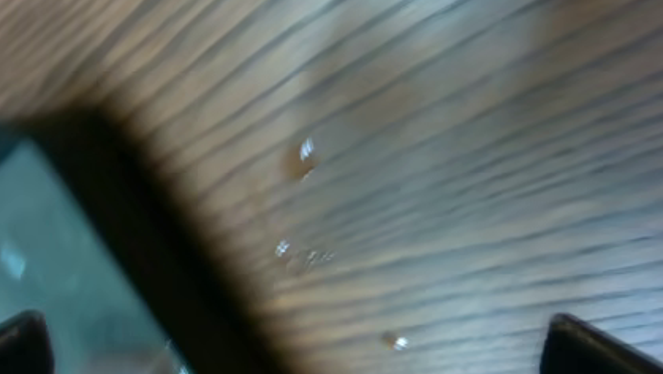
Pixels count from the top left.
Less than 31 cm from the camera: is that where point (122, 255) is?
Yes
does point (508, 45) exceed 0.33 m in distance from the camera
No
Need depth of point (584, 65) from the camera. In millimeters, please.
142 mm
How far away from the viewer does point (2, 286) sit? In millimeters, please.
262 mm
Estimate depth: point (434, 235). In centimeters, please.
17.7 cm
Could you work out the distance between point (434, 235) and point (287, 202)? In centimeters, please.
5.3 cm
